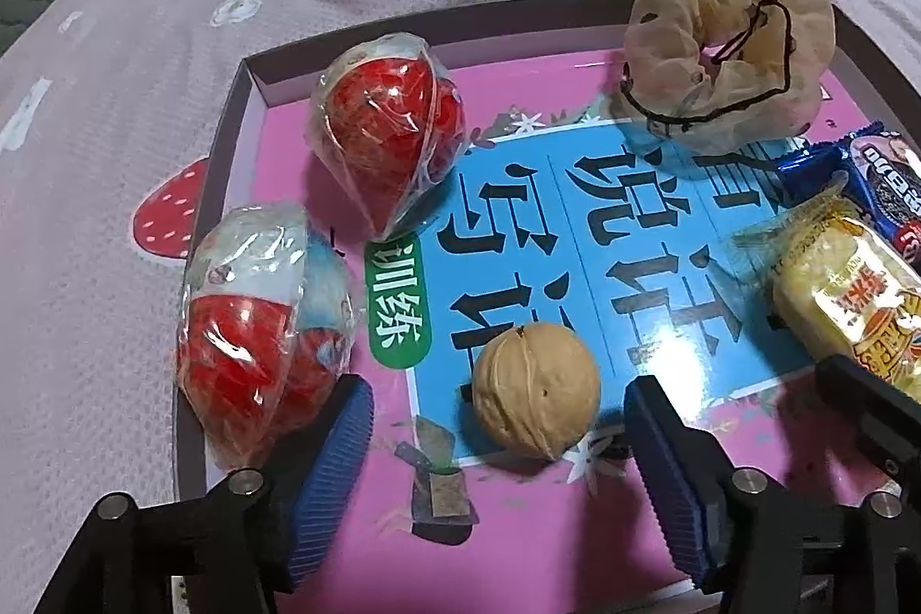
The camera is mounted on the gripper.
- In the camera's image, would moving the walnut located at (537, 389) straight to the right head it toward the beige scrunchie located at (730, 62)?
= yes
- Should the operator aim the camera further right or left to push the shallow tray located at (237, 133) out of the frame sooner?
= right
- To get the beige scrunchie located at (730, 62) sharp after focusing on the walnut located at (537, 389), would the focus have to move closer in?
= no
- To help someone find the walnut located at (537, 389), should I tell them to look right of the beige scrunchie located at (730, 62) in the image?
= no
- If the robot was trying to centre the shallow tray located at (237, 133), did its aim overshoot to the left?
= no
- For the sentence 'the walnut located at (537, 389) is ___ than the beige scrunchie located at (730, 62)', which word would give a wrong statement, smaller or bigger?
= bigger
